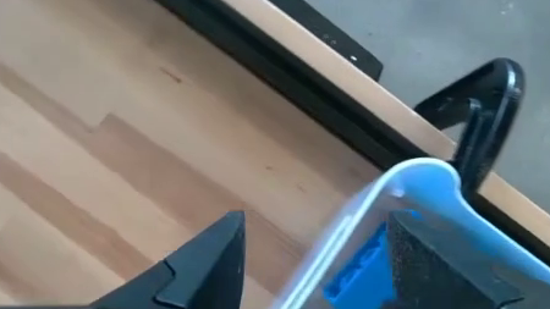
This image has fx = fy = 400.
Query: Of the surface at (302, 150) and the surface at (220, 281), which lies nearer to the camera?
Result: The surface at (220, 281).
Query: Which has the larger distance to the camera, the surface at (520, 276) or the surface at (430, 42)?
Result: The surface at (430, 42).
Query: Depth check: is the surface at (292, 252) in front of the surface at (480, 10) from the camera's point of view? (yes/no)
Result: Yes.
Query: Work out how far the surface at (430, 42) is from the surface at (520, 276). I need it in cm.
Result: 126.4 cm.
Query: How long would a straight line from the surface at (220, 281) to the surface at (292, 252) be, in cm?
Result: 16.7 cm.
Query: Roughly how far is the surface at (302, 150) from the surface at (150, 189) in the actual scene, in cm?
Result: 9.5 cm.
